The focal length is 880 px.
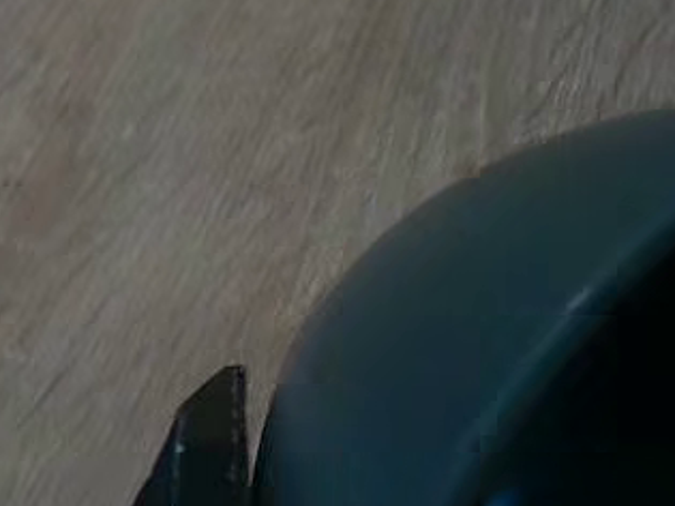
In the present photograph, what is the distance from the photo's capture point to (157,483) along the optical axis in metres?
0.074

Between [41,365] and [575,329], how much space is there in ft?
0.614

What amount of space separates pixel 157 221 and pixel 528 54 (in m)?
0.115

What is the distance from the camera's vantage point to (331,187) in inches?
9.61

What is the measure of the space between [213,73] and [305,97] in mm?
32

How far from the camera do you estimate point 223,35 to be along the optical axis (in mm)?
280

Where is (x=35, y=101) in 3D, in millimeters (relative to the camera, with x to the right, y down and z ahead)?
(-98, -49, 275)

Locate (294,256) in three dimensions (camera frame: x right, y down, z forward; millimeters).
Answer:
(-12, 1, 232)

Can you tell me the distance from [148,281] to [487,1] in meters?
0.133

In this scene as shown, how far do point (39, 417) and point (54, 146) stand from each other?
3.63 inches

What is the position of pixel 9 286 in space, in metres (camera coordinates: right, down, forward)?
(-0.092, 0.009, 0.236)

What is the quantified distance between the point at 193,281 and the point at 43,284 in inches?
1.71

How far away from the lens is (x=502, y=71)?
25.7cm

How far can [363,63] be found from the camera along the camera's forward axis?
0.871 ft

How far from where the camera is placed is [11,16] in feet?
0.989

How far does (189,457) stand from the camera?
7.4 cm

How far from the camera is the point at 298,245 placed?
0.234 m

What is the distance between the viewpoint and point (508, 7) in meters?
0.270
